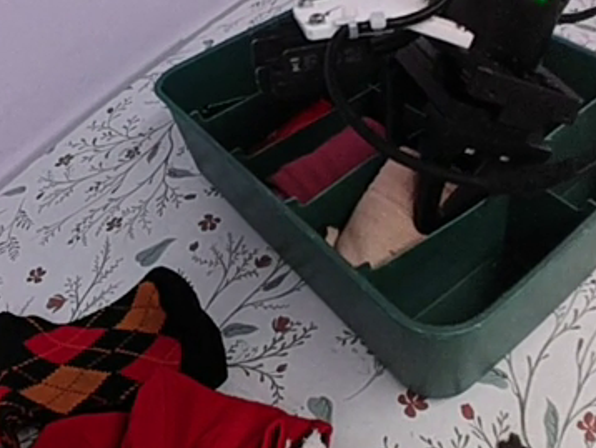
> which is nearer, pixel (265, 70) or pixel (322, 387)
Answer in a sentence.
Pretty sure it's pixel (265, 70).
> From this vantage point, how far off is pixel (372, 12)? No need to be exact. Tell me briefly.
Around 22 centimetres.
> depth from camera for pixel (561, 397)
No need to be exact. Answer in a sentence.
It's 27 centimetres away.
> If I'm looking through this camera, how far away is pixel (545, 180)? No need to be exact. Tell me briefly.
Somewhere near 25 centimetres.
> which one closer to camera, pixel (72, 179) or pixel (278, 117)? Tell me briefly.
Pixel (278, 117), it seems.
